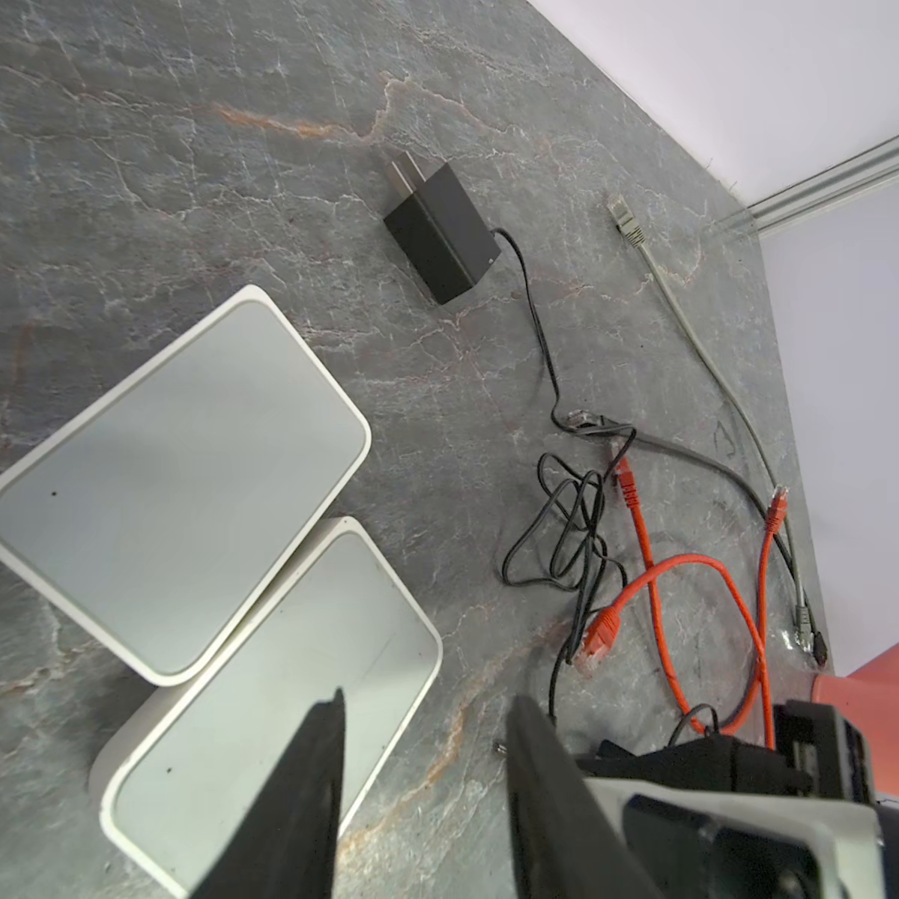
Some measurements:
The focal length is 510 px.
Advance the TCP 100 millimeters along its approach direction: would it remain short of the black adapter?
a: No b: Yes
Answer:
b
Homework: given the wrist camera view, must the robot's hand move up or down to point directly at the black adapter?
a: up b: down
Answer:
a
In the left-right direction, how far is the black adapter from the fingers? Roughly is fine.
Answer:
12 millimeters right
